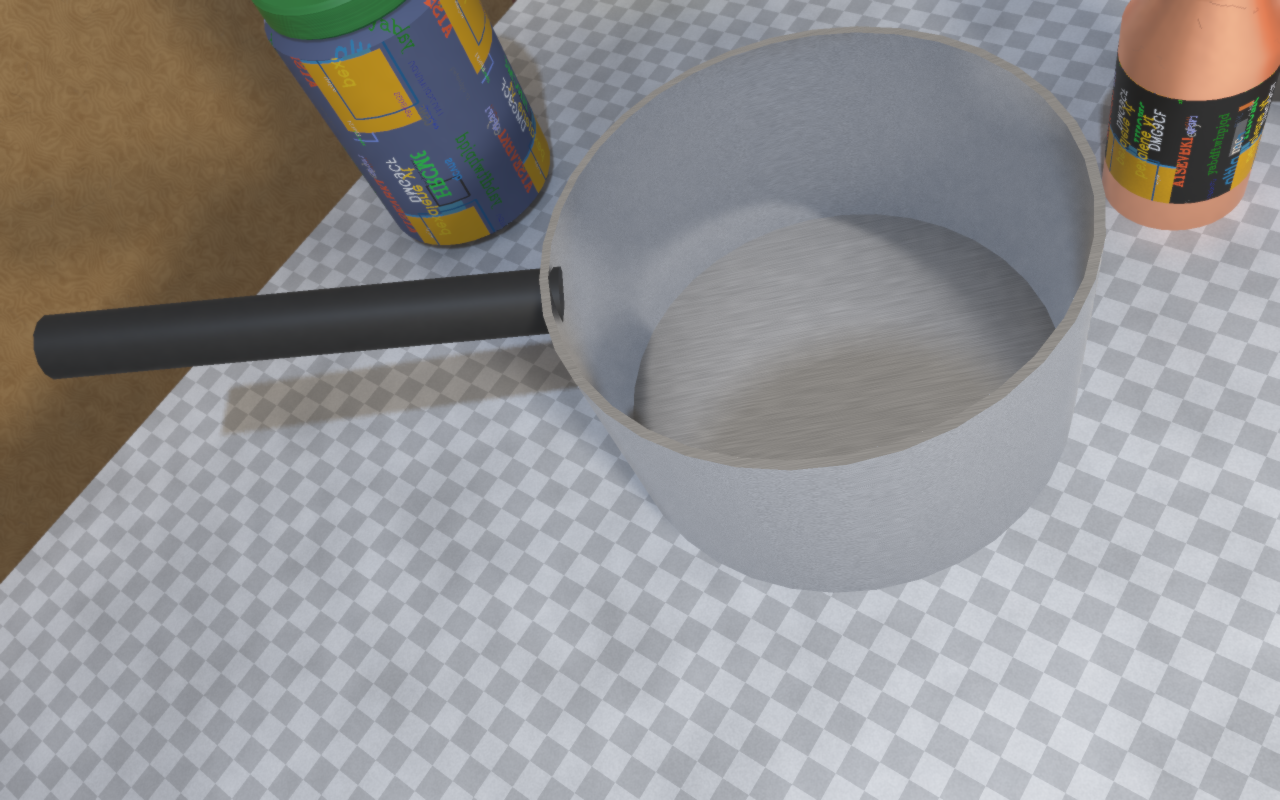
1. how far is it the spot at 763,96 to the spot at 149,332
Answer in cm. A rough figure will do.
23 centimeters
2. How far does the pot seen at 769,303 lie from the point of view of this shot? Answer in cm. A rough figure will do.
43 centimeters
3. Tell me the distance between the pot seen at 769,303 and the spot at 495,61. Answer in cm. A rough figure will do.
15 centimeters
4. Length of the straight line joining the spot at 121,302 and the spot at 380,741? Answer in cm. A rough figure will do.
50 centimeters
5. Give me the range from the camera to the spot at 149,332. Answer in cm. A rough figure will do.
35 centimeters
